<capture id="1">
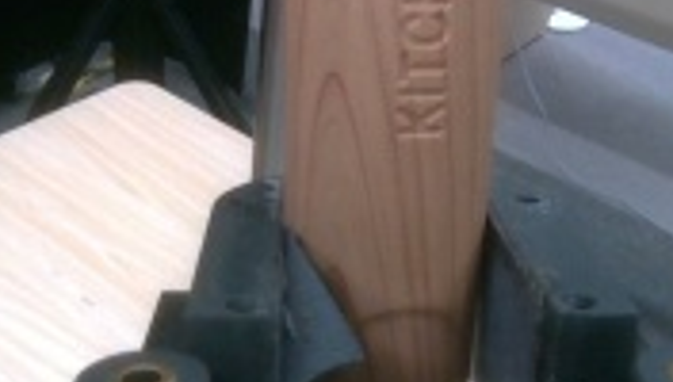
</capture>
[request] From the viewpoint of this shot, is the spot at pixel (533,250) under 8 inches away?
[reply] yes
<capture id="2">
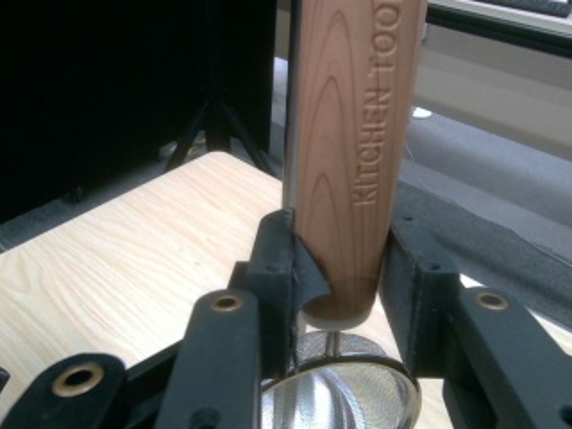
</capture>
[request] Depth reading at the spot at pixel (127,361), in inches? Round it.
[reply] 15
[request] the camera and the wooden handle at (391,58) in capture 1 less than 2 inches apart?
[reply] no
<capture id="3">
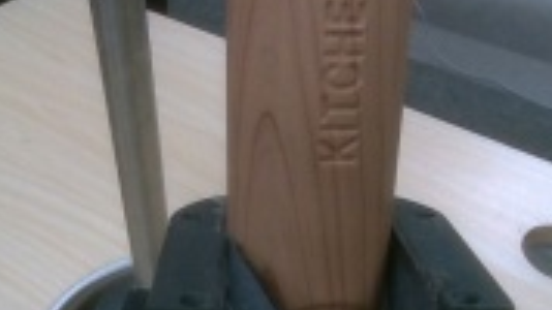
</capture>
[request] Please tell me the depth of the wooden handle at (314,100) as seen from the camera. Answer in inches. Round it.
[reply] 3
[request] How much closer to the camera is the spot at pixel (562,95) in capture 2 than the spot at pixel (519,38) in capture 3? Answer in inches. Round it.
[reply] 30
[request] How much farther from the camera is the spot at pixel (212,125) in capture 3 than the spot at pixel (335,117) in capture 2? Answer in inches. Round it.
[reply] 17
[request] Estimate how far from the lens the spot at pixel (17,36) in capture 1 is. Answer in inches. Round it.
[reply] 56
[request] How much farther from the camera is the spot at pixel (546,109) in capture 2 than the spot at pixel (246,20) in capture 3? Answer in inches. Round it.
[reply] 51
